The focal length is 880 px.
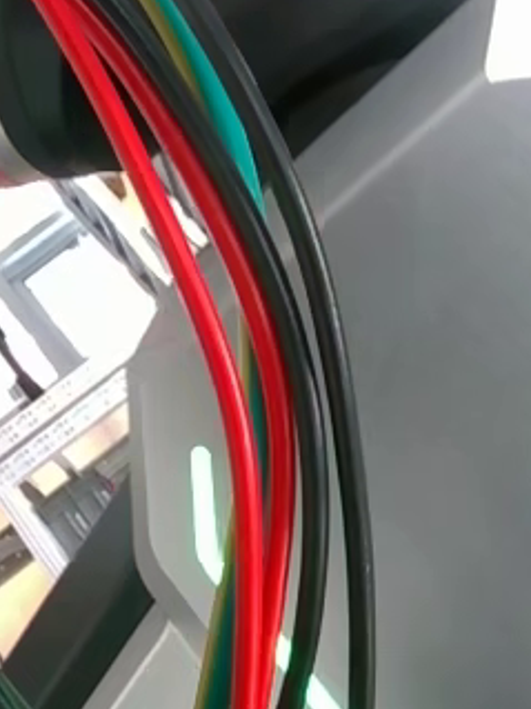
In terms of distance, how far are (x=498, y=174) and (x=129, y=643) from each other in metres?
0.115

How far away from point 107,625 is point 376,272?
9.1 cm

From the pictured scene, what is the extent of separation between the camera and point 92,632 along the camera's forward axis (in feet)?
0.592

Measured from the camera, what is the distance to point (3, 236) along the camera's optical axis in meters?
3.690

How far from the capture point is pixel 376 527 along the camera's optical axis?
154 millimetres

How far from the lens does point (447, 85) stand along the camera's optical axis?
0.174 meters

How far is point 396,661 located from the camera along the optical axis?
0.483ft

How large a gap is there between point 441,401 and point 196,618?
0.200ft

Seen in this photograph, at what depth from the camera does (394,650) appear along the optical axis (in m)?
0.148

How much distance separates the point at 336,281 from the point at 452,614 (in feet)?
0.210

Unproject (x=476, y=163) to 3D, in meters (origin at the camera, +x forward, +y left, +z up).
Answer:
(0.163, -0.037, 0.033)

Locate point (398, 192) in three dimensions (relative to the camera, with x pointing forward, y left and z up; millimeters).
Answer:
(167, -24, 29)

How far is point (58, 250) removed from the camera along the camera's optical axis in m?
3.705

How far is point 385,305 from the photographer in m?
0.163

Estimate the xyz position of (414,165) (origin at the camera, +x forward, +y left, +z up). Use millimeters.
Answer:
(167, -27, 34)

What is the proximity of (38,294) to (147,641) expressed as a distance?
3588mm

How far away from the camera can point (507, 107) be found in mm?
164

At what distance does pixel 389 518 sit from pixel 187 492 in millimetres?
41
